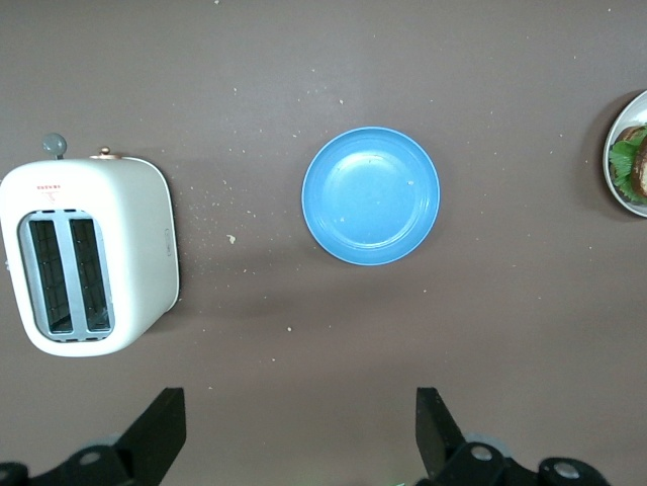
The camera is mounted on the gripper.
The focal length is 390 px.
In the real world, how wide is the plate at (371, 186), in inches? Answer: Probably around 7.7 inches.
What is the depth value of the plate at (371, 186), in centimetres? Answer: I'd estimate 57.4 centimetres.
